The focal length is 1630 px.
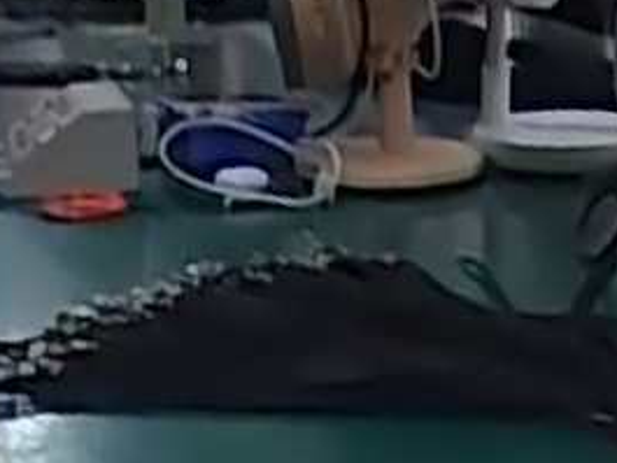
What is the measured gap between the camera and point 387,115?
206.4cm

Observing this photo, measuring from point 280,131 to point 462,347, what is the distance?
78.0 centimetres

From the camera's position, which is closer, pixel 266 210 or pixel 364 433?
pixel 364 433

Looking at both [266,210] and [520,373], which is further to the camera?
[266,210]

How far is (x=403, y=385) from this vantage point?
1.10 m

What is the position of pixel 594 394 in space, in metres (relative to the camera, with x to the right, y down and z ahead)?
(0.177, 0.101, 1.001)

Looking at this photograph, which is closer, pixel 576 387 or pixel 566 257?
pixel 576 387

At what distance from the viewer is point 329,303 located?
49.41 inches

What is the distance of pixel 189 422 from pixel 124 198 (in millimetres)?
668

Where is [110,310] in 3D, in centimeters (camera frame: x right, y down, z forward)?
(-14.9, 6.1, 128.7)

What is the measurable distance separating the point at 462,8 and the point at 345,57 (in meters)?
0.69

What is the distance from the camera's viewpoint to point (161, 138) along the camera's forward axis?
1802 millimetres

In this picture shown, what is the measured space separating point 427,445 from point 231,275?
14.16 inches

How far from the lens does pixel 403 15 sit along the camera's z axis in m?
1.77

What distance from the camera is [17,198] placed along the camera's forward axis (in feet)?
5.53

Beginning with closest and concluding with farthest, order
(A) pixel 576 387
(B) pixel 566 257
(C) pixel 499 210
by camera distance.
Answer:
(A) pixel 576 387 < (B) pixel 566 257 < (C) pixel 499 210

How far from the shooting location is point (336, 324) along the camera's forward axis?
46.39 inches

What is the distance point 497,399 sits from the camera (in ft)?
3.50

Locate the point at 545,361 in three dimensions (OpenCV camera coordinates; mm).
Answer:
(155, 85, 1065)

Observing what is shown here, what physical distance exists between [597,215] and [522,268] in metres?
0.14

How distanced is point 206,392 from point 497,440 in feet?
0.70

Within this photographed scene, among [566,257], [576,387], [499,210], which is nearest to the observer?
[576,387]

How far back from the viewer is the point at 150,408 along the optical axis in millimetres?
1093
